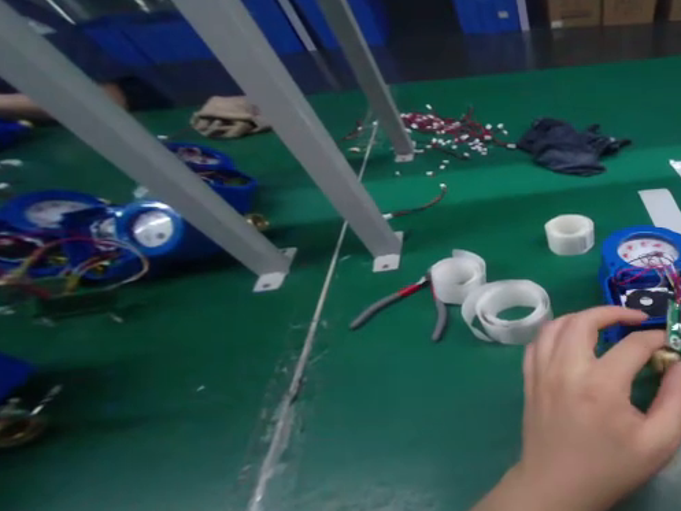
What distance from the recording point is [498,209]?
0.595 metres

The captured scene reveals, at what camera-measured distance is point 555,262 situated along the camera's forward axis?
1.605 ft

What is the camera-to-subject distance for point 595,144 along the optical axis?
582 mm

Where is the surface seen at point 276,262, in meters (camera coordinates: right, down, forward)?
(-0.069, 0.012, 0.654)

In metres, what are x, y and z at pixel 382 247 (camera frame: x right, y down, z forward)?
(0.049, -0.014, 0.583)

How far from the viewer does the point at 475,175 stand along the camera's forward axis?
2.234ft

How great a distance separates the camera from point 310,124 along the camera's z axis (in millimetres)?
440

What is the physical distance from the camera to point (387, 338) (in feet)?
1.585

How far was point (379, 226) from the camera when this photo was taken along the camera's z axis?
56.3cm

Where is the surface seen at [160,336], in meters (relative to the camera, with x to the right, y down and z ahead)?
(-0.174, 0.119, 0.634)

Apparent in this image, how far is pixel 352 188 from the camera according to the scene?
0.503 m

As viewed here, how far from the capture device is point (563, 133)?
609 millimetres

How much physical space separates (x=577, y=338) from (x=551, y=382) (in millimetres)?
36
